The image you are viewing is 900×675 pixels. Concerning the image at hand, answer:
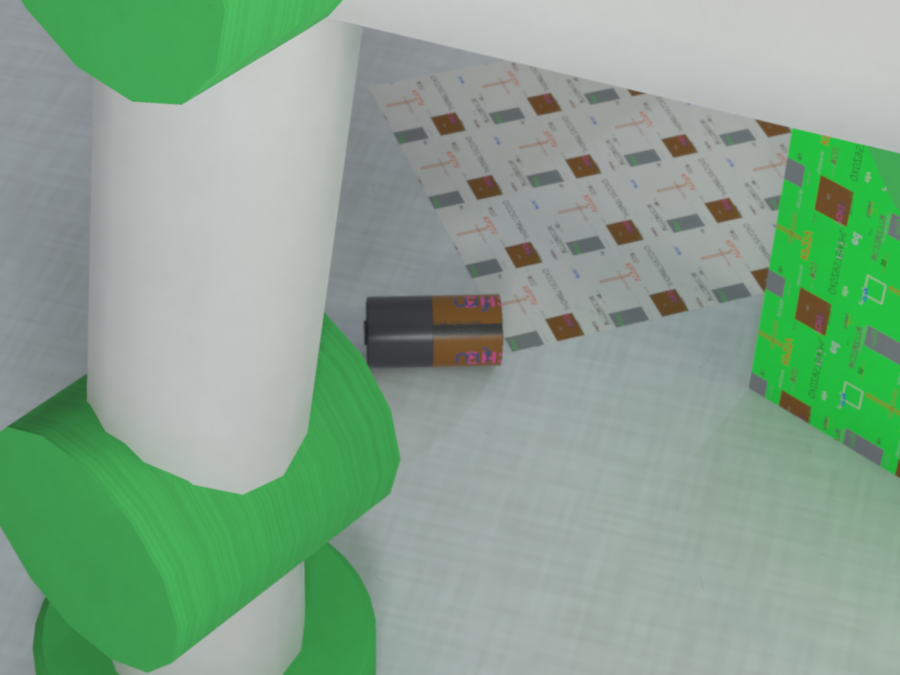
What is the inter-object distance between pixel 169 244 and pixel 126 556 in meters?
0.137

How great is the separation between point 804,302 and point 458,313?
15.5 cm

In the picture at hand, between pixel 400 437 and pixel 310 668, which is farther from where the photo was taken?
pixel 400 437

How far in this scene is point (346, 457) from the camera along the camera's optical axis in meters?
0.818

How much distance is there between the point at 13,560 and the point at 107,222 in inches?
11.81

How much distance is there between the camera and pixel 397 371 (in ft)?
3.456

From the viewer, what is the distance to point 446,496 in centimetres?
99.8

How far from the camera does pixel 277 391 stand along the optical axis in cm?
75.8

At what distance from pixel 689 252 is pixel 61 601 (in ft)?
1.328

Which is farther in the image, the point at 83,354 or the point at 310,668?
the point at 83,354

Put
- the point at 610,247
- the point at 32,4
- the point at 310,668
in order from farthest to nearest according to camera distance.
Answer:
the point at 610,247, the point at 310,668, the point at 32,4

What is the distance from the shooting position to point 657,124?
1.190 meters

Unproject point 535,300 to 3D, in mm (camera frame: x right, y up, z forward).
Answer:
(41, 18, 1090)

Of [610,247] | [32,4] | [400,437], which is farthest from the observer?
[610,247]

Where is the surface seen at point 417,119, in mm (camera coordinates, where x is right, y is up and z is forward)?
(-17, 112, 1187)

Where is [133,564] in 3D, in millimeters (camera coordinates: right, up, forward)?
(-107, -77, 779)

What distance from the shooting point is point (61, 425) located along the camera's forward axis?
0.781m

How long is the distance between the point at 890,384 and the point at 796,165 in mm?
106

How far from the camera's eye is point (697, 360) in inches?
41.91

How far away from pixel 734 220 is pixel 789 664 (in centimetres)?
27.6

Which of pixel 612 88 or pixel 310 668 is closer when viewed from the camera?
pixel 310 668

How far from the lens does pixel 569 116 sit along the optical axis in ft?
3.912

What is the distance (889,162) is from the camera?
71.8 centimetres
